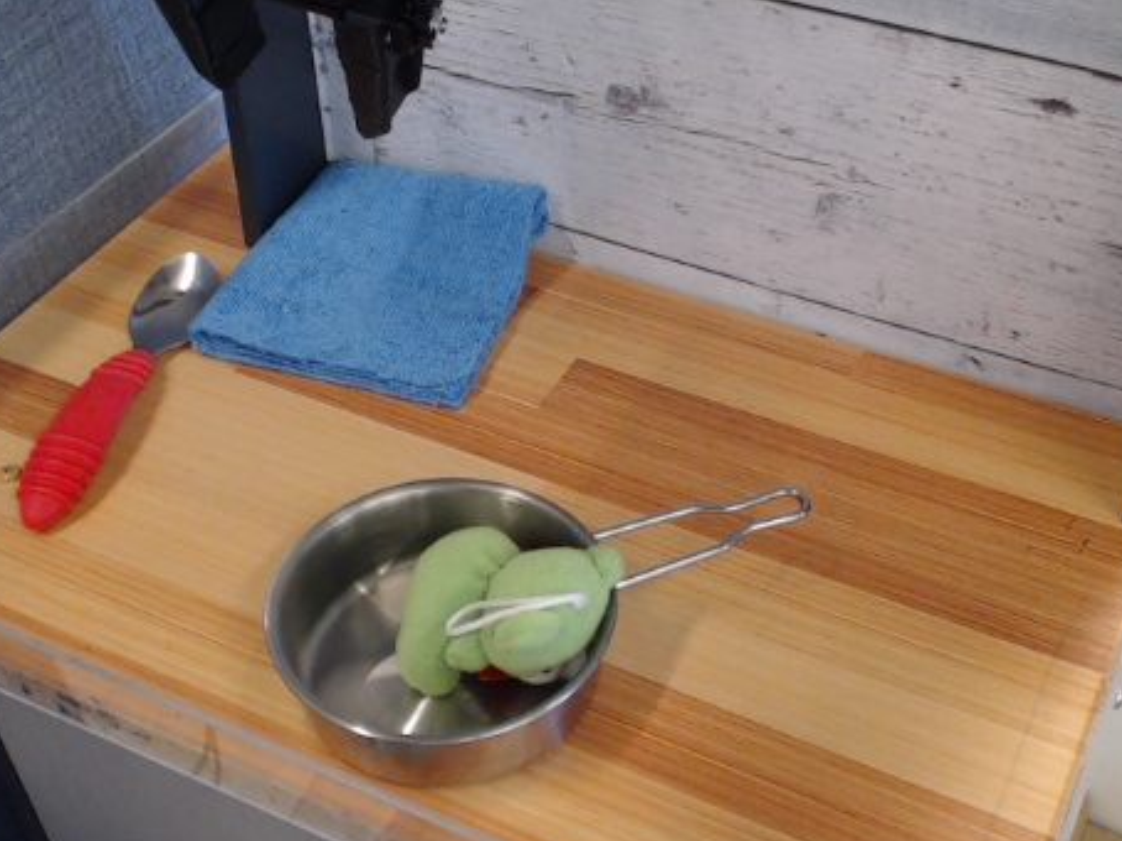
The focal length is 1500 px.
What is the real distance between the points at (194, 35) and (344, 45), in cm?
5.9
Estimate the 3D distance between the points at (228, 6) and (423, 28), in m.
0.080
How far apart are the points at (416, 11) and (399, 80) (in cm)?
4.2
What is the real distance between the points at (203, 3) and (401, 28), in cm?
6.9
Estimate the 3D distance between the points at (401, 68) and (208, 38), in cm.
6.0
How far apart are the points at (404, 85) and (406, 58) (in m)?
0.009
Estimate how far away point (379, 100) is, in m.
0.444
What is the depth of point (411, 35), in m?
0.428
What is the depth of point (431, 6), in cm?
42.3
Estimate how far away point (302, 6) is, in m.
0.437
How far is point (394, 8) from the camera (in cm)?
42.3
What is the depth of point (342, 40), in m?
0.427
